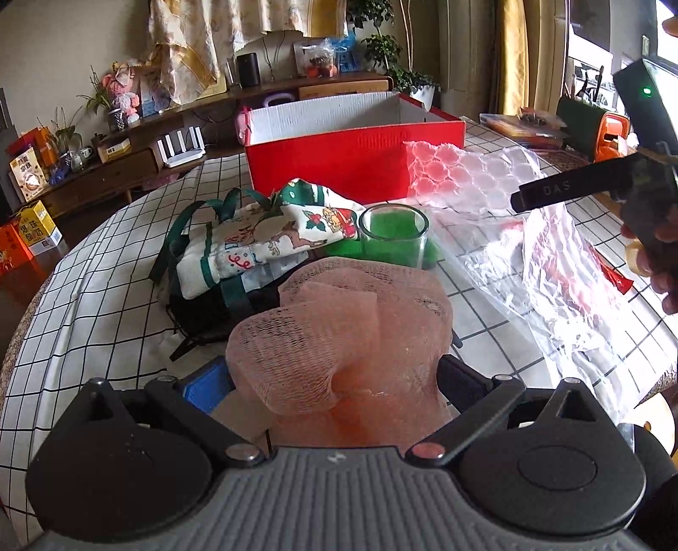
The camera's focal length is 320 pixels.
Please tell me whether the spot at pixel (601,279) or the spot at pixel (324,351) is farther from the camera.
The spot at pixel (601,279).
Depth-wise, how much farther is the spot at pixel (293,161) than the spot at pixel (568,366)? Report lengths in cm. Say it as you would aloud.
Thirteen centimetres.
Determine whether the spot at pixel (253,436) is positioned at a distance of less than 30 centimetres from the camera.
Yes.
